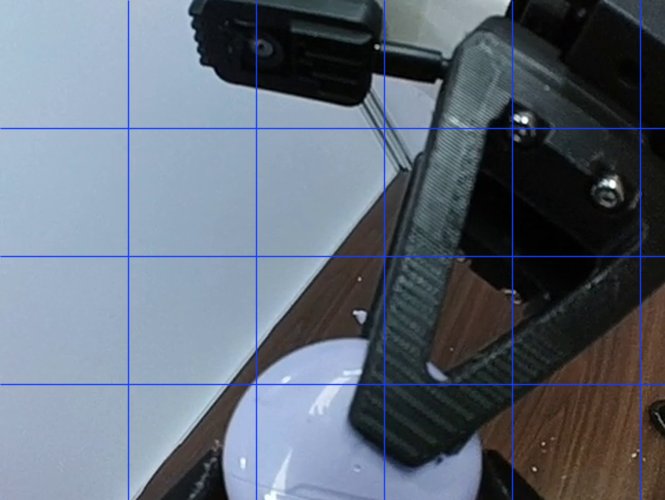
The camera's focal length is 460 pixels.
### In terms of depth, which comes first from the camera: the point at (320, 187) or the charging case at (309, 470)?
Depth-wise, of the point at (320, 187) and the charging case at (309, 470), the nearer is the charging case at (309, 470).

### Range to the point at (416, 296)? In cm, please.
The distance from the camera to the point at (416, 296) is 7.8cm.

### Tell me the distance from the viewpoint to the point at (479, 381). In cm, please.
Measured from the camera, the point at (479, 381) is 7.4cm away.

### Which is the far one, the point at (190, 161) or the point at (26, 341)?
Given the point at (190, 161) and the point at (26, 341), the farther one from the lens is the point at (190, 161).

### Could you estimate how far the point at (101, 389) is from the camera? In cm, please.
Along the camera's viewing axis, the point at (101, 389) is 52.5cm out.

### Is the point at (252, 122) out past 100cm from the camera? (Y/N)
N

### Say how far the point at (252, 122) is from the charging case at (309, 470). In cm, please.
Taking depth into account, the point at (252, 122) and the charging case at (309, 470) are 65.9cm apart.

